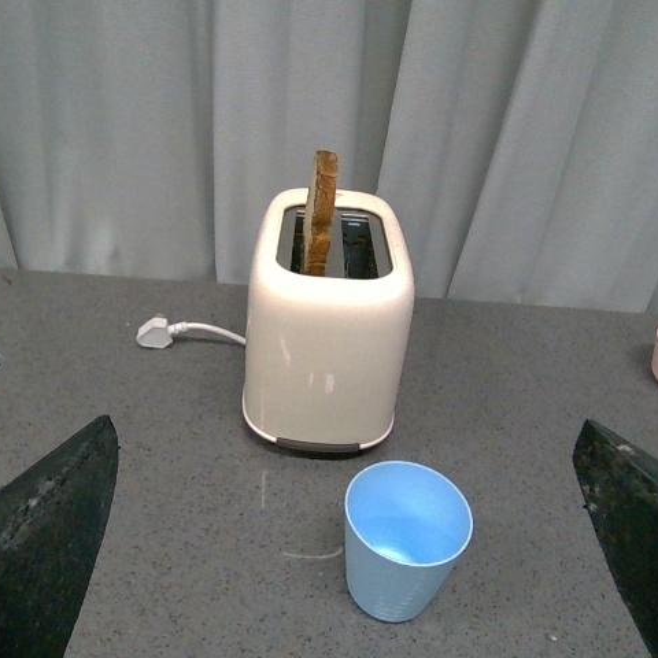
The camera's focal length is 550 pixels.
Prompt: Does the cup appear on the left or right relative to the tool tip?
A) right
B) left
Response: A) right

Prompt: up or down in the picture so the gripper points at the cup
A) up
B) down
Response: B) down

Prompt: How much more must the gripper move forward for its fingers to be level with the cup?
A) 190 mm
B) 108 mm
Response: A) 190 mm

